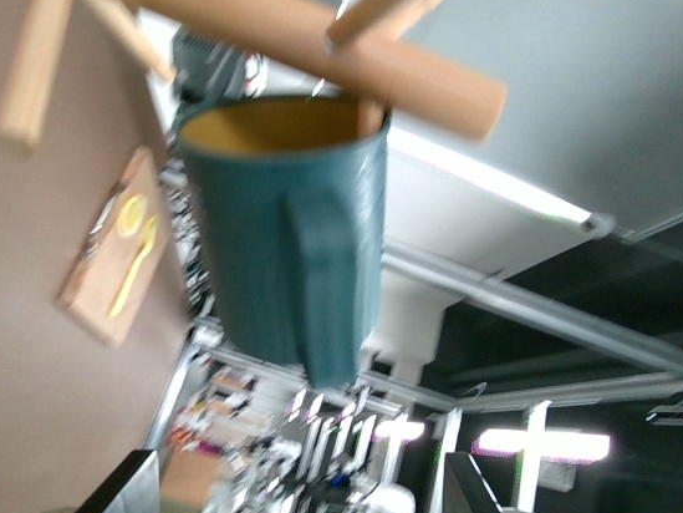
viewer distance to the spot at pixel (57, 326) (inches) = 23.8
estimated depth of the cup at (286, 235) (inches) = 6.7
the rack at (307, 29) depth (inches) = 6.6
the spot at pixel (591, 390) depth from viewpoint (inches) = 51.5
